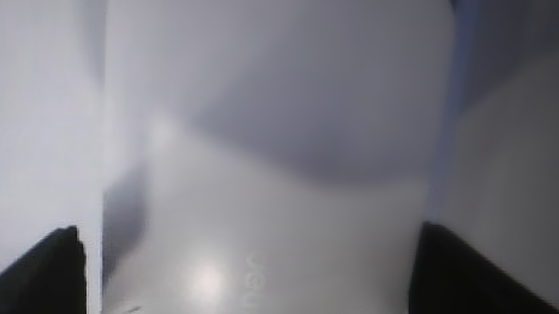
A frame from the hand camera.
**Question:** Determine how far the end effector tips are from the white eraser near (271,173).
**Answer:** 2.2 centimeters

